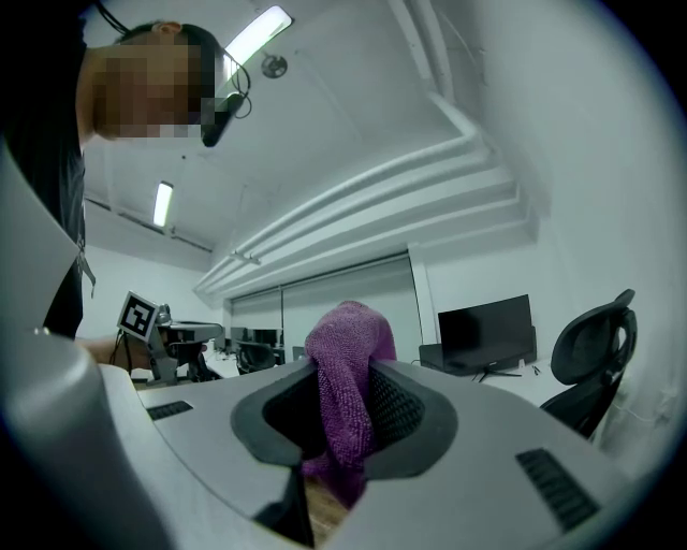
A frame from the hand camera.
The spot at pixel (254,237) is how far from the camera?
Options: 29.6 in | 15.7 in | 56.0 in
56.0 in
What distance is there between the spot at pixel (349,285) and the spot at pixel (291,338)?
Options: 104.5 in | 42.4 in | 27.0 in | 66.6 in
42.4 in
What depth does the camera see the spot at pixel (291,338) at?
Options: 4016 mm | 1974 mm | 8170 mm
1974 mm
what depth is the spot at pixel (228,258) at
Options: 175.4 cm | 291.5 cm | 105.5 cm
175.4 cm
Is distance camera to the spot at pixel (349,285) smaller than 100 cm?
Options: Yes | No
No
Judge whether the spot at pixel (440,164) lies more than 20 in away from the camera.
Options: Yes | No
Yes
